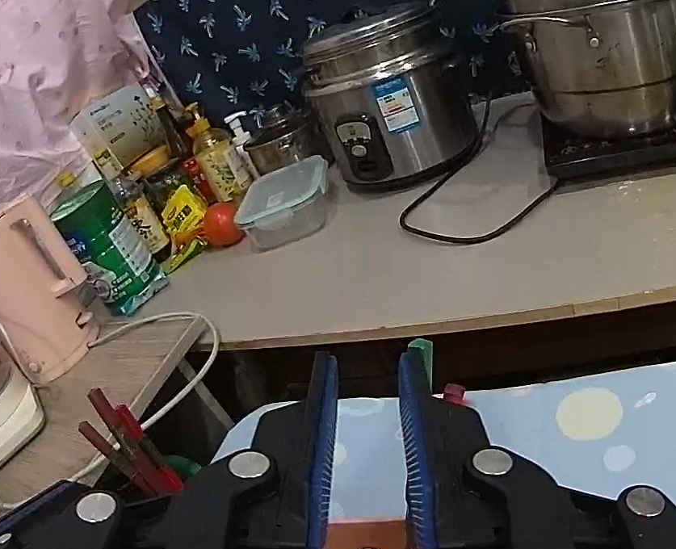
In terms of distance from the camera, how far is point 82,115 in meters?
0.96

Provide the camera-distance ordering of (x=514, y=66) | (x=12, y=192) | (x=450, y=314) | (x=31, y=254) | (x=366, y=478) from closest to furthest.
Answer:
(x=366, y=478) → (x=450, y=314) → (x=31, y=254) → (x=12, y=192) → (x=514, y=66)

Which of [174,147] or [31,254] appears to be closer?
[31,254]

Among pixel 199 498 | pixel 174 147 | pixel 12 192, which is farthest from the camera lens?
pixel 174 147

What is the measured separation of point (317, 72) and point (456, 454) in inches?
28.50

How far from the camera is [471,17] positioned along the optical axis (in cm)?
83.3

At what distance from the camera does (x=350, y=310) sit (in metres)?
0.57

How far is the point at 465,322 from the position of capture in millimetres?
474

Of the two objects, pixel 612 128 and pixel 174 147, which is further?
pixel 174 147

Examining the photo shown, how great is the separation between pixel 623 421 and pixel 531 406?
3.21 inches

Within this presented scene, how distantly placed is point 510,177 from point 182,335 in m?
0.49

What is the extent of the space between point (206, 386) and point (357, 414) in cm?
31.9

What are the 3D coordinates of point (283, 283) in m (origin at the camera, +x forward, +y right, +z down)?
(0.680, -0.075, 0.013)

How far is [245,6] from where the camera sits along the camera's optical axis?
3.122ft

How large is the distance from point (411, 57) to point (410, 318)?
39.2 centimetres

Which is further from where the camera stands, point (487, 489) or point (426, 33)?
point (426, 33)

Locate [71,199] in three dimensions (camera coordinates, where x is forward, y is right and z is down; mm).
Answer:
(773, -463, -122)

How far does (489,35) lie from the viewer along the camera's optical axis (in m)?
0.85

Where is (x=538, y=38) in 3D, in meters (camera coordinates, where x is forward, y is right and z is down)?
(0.515, 0.237, -0.281)

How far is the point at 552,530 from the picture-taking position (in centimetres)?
6.1

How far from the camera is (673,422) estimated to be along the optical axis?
30.7 cm

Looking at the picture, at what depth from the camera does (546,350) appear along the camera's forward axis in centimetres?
50.7

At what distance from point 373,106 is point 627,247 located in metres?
0.41
